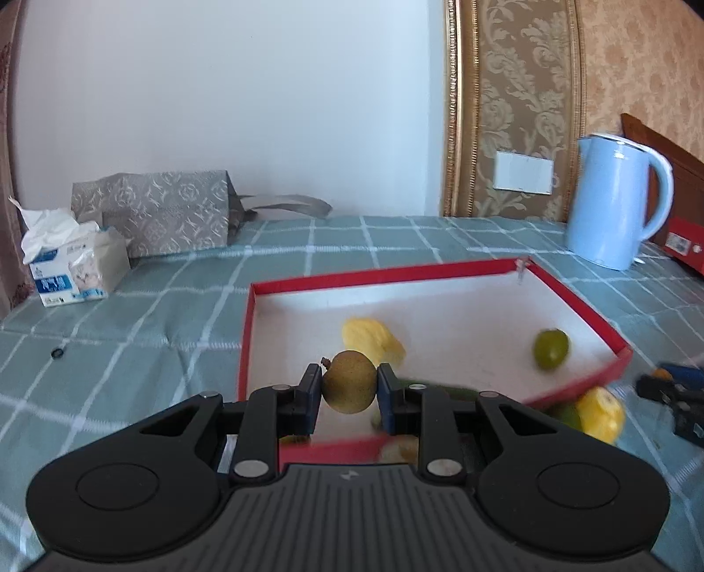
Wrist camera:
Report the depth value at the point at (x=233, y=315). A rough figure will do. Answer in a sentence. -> The z-distance from the camera to the point at (x=233, y=315) is 0.32 metres.
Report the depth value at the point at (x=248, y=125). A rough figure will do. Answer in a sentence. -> The z-distance from the camera to the point at (x=248, y=125) is 0.66 metres.
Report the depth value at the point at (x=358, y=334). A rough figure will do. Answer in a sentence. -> The z-distance from the camera to the point at (x=358, y=334) is 0.25 metres.
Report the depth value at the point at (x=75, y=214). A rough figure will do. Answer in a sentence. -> The z-distance from the camera to the point at (x=75, y=214) is 0.39 metres.
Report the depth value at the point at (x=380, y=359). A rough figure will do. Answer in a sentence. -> The z-distance from the camera to the point at (x=380, y=359) is 0.23 metres.
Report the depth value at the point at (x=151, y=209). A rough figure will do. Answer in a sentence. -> The z-distance from the camera to the point at (x=151, y=209) is 0.43 metres.
